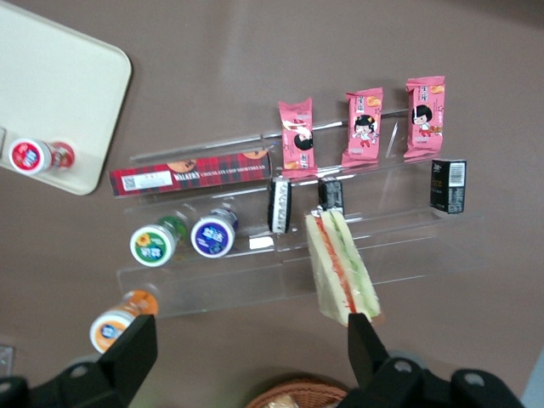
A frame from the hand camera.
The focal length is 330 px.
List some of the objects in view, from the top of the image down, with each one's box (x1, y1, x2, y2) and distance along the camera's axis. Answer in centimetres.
- white tray: [0, 1, 132, 196]; 56.3 cm
- pink snack packet: [404, 76, 445, 159]; 49.8 cm
- pink snack packet: [342, 88, 382, 167]; 50.3 cm
- pink snack packet: [278, 98, 317, 177]; 51.6 cm
- clear plastic stepped rack: [117, 110, 486, 317]; 60.3 cm
- red plaid cookie box: [109, 150, 271, 197]; 47.5 cm
- small black box: [430, 160, 467, 214]; 44.3 cm
- small black box: [318, 177, 344, 214]; 44.6 cm
- sandwich: [305, 210, 381, 326]; 37.5 cm
- brown wicker basket: [246, 378, 347, 408]; 60.6 cm

